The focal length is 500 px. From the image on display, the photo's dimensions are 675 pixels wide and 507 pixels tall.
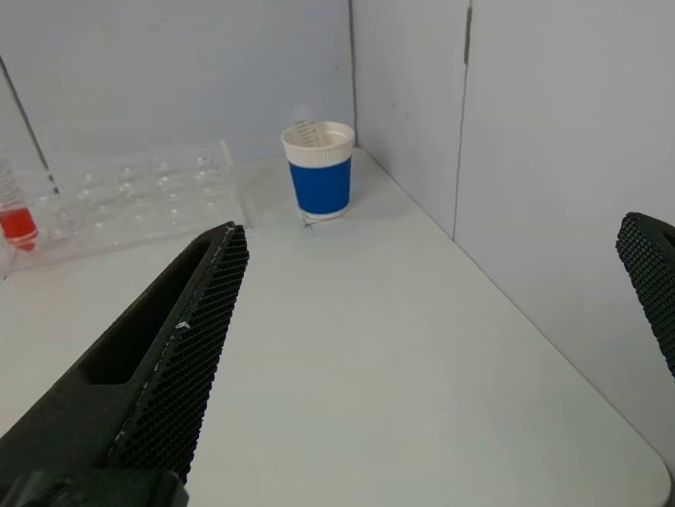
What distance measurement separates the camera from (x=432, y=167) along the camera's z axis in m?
0.517

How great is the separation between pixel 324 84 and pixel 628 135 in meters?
0.490

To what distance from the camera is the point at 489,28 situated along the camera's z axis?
365 millimetres

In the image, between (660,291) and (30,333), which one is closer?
(660,291)

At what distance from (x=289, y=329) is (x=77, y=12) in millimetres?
428

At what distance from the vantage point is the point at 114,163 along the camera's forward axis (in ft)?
2.164

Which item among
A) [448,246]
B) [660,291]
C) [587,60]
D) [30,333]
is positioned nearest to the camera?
[660,291]

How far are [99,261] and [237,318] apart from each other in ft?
0.594

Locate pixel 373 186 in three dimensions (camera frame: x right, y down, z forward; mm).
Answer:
(48, -85, 628)

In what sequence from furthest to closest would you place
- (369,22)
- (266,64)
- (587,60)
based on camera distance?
(266,64)
(369,22)
(587,60)

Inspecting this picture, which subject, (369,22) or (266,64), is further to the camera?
(266,64)

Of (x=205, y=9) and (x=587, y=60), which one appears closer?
(x=587, y=60)

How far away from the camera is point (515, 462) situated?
0.300 metres

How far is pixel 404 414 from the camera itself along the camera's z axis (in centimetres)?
33.8

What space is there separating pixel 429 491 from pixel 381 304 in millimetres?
177

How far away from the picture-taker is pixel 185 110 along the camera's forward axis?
25.73 inches

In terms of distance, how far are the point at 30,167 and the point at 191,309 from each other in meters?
0.652

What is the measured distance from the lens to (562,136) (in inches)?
12.30

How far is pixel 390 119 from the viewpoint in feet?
1.967

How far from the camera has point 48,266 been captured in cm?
52.3

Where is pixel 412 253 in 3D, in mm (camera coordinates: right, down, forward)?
(77, 0, 500)

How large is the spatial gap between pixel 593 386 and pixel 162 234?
0.441 metres

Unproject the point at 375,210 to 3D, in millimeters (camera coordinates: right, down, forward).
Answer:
(46, -50, 576)
